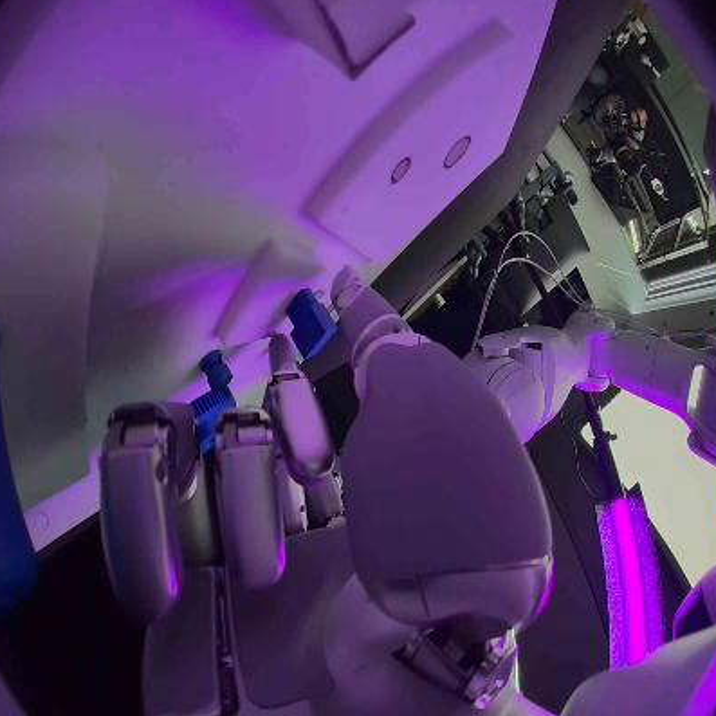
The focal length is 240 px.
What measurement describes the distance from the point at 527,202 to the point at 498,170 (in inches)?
50.52

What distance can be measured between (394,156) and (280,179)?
1.96 inches

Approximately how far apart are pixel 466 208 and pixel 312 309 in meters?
0.27

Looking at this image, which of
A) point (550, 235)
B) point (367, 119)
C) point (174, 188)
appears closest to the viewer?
point (174, 188)

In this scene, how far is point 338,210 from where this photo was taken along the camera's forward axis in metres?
0.10

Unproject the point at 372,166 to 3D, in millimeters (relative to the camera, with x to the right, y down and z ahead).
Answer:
(6, -63, 90)

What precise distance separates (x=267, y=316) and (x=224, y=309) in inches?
1.02

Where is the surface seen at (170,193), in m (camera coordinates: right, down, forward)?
(-0.050, -0.037, 0.049)

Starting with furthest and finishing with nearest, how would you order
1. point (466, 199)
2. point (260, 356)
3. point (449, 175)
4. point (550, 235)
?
point (550, 235), point (466, 199), point (260, 356), point (449, 175)

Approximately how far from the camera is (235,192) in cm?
6.6

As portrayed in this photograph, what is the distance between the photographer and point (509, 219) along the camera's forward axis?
0.66m

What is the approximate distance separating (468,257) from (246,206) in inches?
61.22

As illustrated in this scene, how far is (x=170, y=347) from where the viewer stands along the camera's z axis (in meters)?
0.09

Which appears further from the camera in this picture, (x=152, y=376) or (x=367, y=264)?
(x=367, y=264)

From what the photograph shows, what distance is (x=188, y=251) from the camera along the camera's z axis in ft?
0.22

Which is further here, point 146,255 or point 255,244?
point 255,244

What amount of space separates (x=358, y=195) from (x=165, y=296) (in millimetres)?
85

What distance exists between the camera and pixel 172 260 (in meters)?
0.06

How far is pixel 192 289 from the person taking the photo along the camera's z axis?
0.262ft

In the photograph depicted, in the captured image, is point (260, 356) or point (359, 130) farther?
point (260, 356)

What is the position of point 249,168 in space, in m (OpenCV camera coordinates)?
(-0.033, -0.048, 0.064)

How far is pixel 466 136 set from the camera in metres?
0.11

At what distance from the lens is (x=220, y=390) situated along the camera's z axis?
0.407 feet
